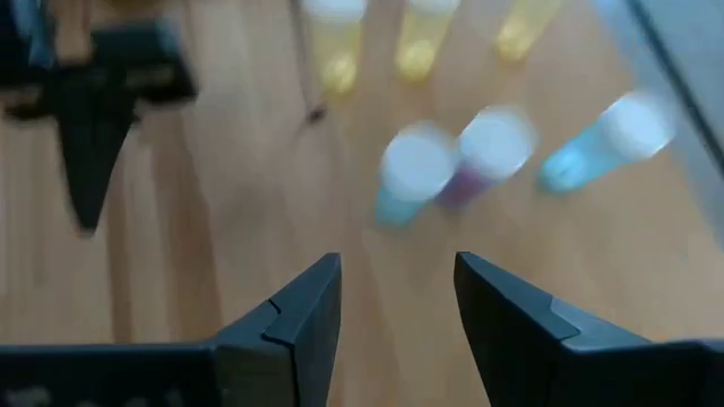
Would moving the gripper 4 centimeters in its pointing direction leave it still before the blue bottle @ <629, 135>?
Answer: yes
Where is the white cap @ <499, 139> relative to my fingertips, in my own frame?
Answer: 4.0 centimeters right, 3.0 centimeters up, 4.6 centimeters forward
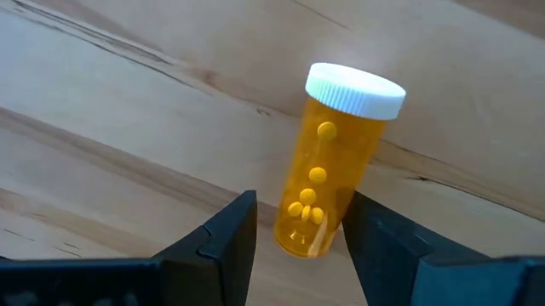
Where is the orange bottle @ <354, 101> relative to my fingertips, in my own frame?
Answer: 0.9 centimeters right, 4.3 centimeters up, 2.5 centimeters back
